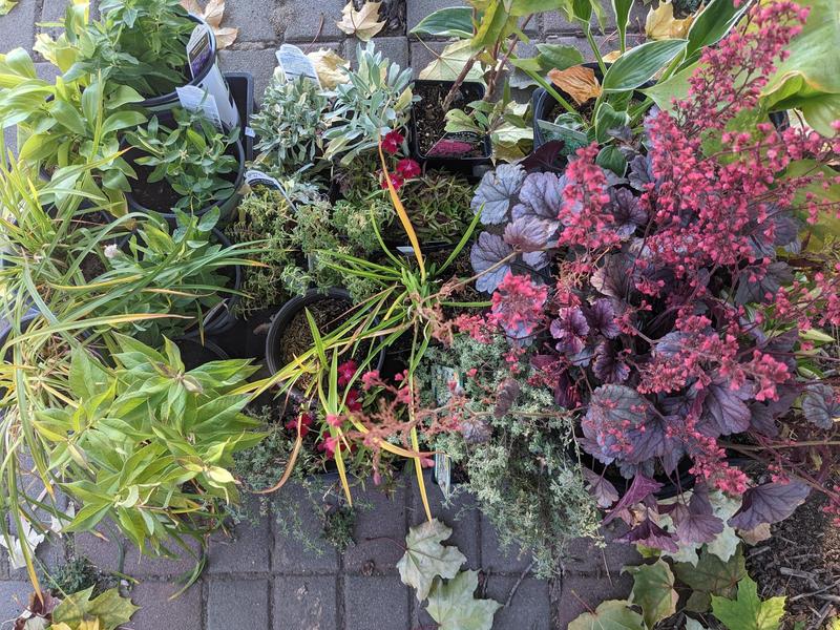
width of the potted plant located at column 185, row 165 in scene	0.155 m
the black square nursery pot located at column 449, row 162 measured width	0.107 m
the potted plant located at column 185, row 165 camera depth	1.114 m
